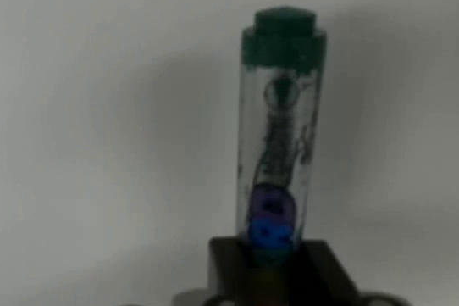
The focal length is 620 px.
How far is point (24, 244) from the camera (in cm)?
20.2
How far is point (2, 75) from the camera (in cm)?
18.1
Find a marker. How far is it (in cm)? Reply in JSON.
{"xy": [281, 113], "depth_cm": 14.5}
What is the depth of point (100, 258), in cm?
20.3
